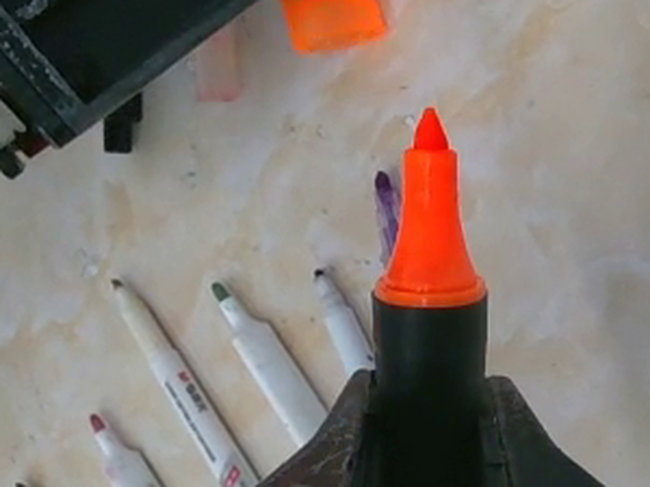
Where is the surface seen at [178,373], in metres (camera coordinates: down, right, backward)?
(0.043, -0.047, -0.287)

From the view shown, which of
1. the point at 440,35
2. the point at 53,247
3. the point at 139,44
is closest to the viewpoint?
the point at 139,44

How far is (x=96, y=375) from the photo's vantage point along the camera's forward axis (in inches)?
12.57

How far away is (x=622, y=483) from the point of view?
20.8 centimetres

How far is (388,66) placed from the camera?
244 millimetres

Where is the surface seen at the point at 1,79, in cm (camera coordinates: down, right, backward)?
(-3.2, -6.3, -18.1)

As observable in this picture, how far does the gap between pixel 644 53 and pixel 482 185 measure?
0.06m

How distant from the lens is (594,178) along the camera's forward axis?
210mm

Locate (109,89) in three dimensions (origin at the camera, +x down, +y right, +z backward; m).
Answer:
(-0.033, -0.045, -0.194)

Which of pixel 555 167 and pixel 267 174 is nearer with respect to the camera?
pixel 555 167

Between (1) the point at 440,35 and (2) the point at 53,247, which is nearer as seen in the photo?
(1) the point at 440,35

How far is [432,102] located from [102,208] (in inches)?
5.26

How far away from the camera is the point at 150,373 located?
11.95 inches

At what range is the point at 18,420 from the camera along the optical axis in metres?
0.34

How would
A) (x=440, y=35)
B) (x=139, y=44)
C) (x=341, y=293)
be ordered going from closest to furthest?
(x=139, y=44) → (x=440, y=35) → (x=341, y=293)

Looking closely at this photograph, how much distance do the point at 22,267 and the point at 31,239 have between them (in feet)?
0.04

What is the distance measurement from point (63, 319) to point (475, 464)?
23.7 cm

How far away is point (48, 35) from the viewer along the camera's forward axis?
0.19 metres

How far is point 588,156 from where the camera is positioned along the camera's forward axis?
8.30 inches

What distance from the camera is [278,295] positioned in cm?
27.0

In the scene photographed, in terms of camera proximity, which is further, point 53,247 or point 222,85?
point 53,247

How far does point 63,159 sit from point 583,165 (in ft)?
0.64

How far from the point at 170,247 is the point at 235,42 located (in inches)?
2.81
